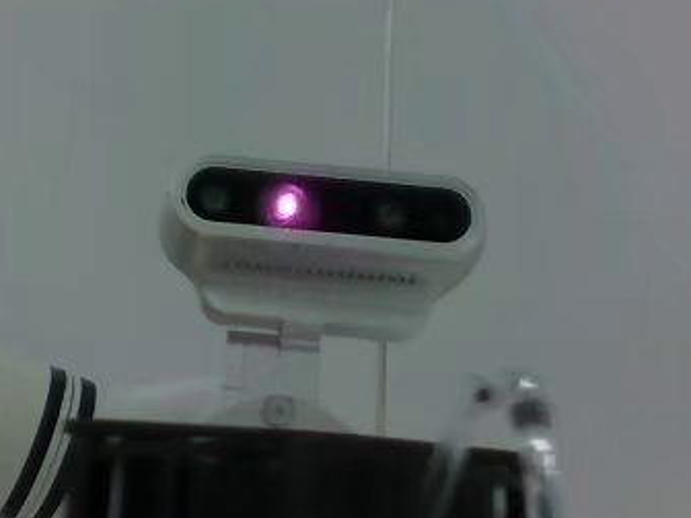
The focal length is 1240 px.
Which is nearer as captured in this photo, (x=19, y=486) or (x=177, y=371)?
(x=19, y=486)

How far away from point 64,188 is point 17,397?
265 millimetres

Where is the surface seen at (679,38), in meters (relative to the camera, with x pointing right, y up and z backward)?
(0.190, 0.127, -0.734)

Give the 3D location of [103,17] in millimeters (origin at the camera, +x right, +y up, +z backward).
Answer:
(-137, 138, -698)

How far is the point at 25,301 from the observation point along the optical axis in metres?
0.703

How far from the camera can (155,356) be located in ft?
2.335

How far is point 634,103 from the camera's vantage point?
73.5cm

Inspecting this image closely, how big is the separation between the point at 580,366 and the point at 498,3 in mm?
216

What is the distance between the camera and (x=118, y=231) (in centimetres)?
70.5

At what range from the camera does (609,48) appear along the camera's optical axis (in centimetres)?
73.1

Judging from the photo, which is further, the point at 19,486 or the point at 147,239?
the point at 147,239

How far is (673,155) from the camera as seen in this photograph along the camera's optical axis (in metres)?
0.739

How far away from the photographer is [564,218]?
2.411 feet

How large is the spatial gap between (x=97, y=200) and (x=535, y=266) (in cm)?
25.6

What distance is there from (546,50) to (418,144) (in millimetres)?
91

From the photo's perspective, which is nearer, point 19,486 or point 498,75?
point 19,486

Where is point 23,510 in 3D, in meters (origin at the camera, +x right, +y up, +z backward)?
(-0.120, -0.094, -0.457)

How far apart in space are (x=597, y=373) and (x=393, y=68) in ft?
0.698

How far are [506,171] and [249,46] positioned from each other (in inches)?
6.50

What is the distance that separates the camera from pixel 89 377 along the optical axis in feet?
2.321

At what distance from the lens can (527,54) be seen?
726 mm
